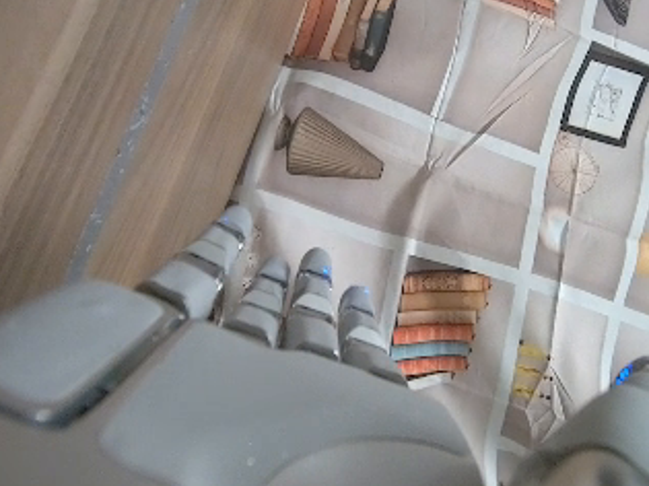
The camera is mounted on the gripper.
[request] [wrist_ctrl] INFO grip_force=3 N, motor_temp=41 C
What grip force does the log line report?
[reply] 3 N
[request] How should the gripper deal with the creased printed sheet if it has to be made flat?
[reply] Pinch an edge and pull gently.
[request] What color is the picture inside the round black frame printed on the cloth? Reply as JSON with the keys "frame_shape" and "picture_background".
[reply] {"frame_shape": "rectangular, not round", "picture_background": "white"}
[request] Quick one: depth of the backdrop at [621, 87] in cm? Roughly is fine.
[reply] 58cm
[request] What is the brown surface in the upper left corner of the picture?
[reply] It is a wood-grain surface with a grey strip running across it.
